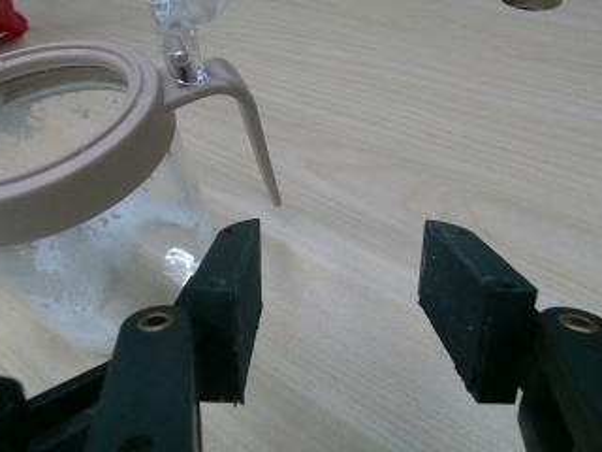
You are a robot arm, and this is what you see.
Report the depth value at the surface at (230, 161). Answer in centimeters. Roughly is fine.
Answer:
Approx. 24 cm
For this image, determine the depth of the jar at (51, 189). Answer in centimeters. Roughly is fine.
Answer:
Approx. 10 cm
What's the range from the camera to the surface at (535, 193) in centimeters? Roughly is fine.
Answer:
Approx. 21 cm
Depth check: which is nearer the camera, the surface at (555, 177) or the surface at (138, 341)?
Answer:
The surface at (138, 341)
distance from the surface at (495, 255) to the jar at (51, 189) in centimeters? Roughly is fine.
Answer:
Approx. 10 cm
